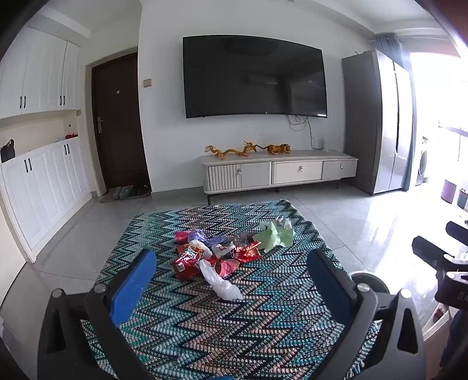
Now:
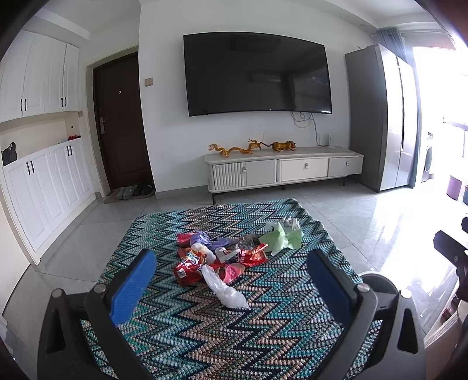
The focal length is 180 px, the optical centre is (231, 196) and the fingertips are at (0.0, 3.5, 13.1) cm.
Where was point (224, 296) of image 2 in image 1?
[220, 288]
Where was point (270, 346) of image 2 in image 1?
[263, 336]
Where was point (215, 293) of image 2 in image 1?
[211, 286]
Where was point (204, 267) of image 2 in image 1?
[202, 261]
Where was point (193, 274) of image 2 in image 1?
[191, 268]
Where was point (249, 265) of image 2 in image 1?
[243, 261]
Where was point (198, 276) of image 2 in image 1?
[196, 270]
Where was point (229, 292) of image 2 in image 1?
[224, 285]
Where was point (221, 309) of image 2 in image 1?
[217, 302]
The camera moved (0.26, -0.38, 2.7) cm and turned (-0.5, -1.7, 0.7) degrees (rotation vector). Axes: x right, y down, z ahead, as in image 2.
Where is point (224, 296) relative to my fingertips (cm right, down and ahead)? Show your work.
In image 1: (220, 288)
Lens distortion: too large to triangulate
Estimated depth: about 27.0 cm
Right of the camera: about -1.2 cm
Down from the camera: about 16.7 cm
From the fingertips = (right, down, depth) - fingertips = (-1.2, 16.7, 27.0) - (0.0, 3.5, 13.1) = (-1.2, 13.2, 13.9) cm
Between the fingers? no
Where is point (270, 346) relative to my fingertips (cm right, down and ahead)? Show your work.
In image 1: (263, 336)
Lens distortion: too large to triangulate
Estimated depth: about 19.8 cm
Right of the camera: about 6.0 cm
Down from the camera: about 22.8 cm
From the fingertips = (right, down, depth) - fingertips = (6.0, 22.8, 19.8) - (0.0, 3.5, 13.1) = (6.0, 19.3, 6.7) cm
Between the fingers? no
